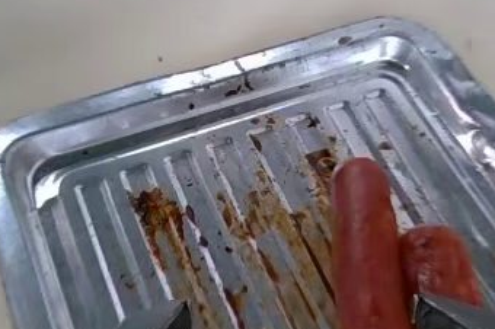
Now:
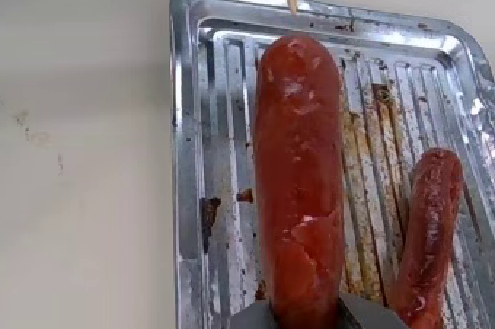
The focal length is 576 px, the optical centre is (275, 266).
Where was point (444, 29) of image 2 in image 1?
[377, 31]
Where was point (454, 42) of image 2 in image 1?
[398, 43]
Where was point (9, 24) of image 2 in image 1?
out of view
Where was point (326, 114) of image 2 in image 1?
moved
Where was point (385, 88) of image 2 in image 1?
[326, 153]
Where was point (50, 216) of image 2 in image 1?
out of view
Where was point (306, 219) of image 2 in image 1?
moved
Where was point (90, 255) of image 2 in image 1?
out of view
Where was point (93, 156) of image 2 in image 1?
out of view
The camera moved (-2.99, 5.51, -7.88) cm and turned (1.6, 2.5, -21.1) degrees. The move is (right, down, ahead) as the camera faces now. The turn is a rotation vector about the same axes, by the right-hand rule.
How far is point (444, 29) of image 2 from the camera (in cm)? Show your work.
Same point in image 1: (377, 31)
Lens distortion: small
Corrected for the turn = (377, 31) rotated by (-1.6, -2.5, 21.1) degrees = (424, 98)
Disparity in y = 98 - 29 = 69 px
Pixels from centre = 98 - 266 = -168 px
Depth = (focal length * move down - pixels from centre * move ahead) / disparity = (576 * 5.51 - (-168) * (-7.88)) / 69 = (3173.76 - 1323.84) / 69 = 1849.92 / 69 = 26.8 cm
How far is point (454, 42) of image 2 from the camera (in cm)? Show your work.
Same point in image 1: (398, 43)
Lens distortion: small
Corrected for the turn = (398, 43) rotated by (-1.6, -2.5, 21.1) degrees = (439, 117)
Disparity in y = 117 - 42 = 75 px
Pixels from centre = 117 - 266 = -149 px
Depth = (focal length * move down - pixels from centre * move ahead) / disparity = (576 * 5.51 - (-149) * (-7.88)) / 75 = (3173.76 - 1174.12) / 75 = 1999.64 / 75 = 26.7 cm
